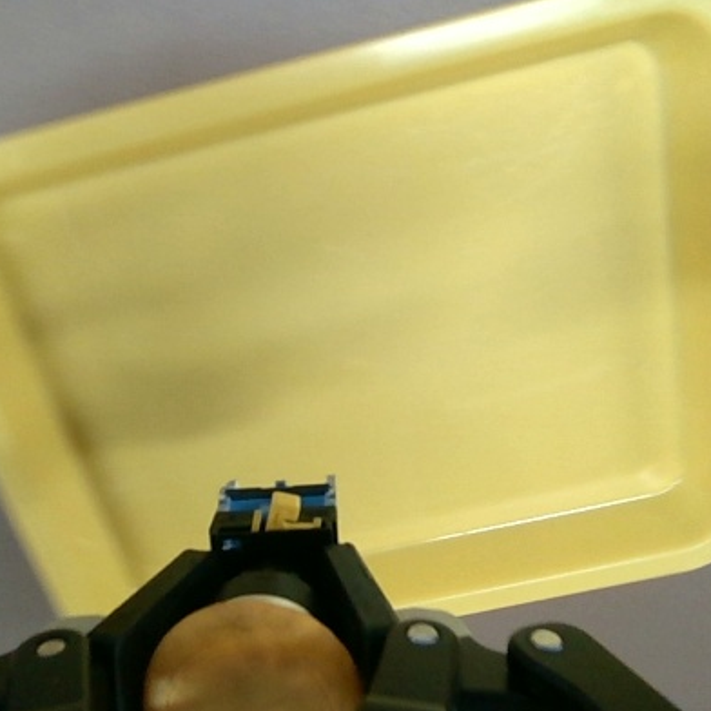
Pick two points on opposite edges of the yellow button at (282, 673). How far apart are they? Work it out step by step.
Physical size ≈ 3.8 cm
Opposite edges: (147, 673), (356, 673)
Size in pixels = 356 - 147 = 209 px
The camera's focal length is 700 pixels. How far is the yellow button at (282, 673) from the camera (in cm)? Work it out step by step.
Distance from the camera = focal length × physical size / size in pixels = 700 × 3.8 / 209 = 12.7 cm
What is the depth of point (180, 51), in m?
0.267
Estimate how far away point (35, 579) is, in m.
0.362
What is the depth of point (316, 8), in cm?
26.1
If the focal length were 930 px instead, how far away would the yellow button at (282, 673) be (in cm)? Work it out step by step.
Distance from the camera = focal length × physical size / size in pixels = 930 × 3.8 / 209 = 16.9 cm
